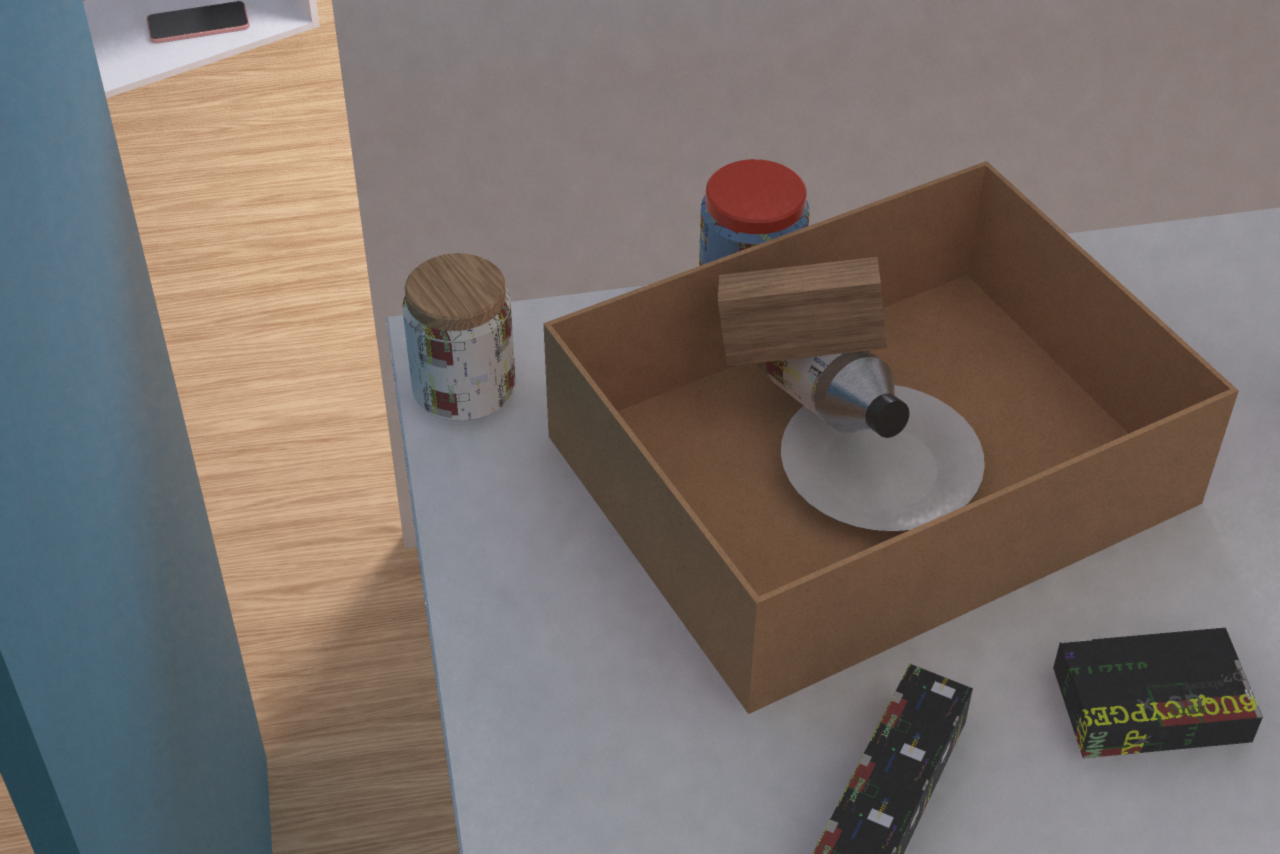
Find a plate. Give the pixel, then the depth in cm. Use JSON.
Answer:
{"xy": [886, 468], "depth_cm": 144.1}

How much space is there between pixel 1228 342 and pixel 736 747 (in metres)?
0.577

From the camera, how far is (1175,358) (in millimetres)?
1385

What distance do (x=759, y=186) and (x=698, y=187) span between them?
41.5cm

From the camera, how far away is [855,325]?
4.569ft

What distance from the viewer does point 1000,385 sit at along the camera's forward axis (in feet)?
4.952

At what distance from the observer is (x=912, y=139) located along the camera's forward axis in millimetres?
1898

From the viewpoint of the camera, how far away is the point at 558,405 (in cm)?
142.3

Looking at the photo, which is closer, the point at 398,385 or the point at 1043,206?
the point at 398,385

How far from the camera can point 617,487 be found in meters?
1.368

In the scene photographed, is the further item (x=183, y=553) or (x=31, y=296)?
(x=183, y=553)

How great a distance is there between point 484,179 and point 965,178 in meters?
0.521

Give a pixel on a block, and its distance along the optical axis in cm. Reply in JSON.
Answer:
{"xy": [802, 311], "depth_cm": 138.9}

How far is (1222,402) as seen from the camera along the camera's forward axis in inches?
52.72

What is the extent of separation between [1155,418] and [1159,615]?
0.165 meters

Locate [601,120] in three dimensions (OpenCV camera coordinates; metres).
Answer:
(-0.037, -0.293, 1.810)

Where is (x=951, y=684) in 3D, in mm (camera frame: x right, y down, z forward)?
(207, 171, 1257)

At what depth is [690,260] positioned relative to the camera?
195.8cm

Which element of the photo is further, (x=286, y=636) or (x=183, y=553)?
(x=286, y=636)
